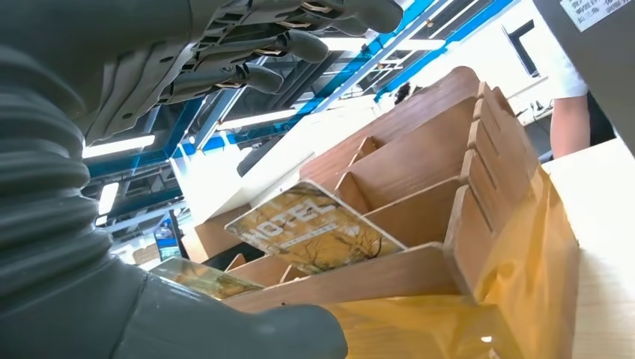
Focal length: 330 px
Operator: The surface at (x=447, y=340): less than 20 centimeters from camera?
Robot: yes
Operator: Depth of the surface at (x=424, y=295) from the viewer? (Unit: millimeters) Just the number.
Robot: 108
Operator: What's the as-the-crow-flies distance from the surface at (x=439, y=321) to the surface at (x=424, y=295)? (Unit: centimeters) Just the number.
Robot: 0.9
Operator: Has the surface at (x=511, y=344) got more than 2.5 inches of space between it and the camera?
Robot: yes
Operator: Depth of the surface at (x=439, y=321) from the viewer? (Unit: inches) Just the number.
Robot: 4.2
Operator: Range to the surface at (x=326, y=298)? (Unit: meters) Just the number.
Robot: 0.144
